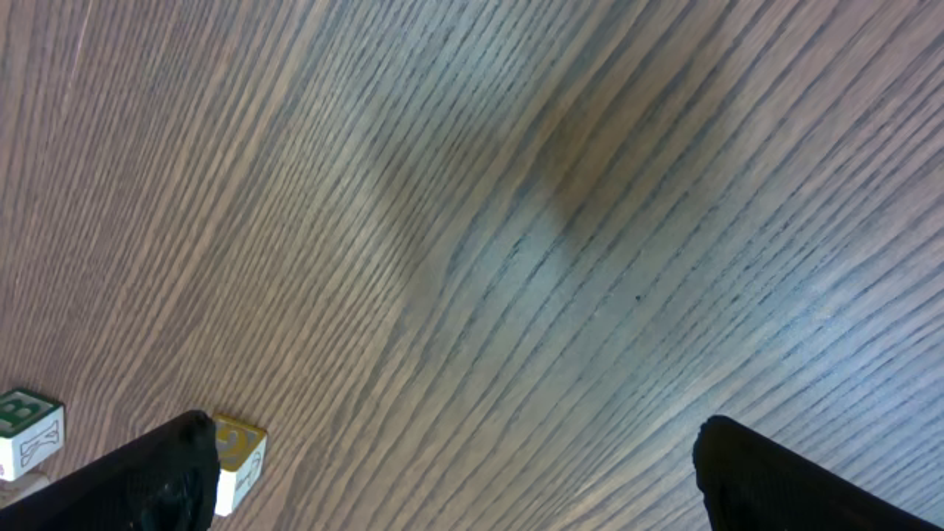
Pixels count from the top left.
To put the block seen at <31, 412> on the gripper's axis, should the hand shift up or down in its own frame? down
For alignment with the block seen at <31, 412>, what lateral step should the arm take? left: 238 millimetres
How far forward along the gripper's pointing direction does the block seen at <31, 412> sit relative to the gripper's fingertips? 127 millimetres
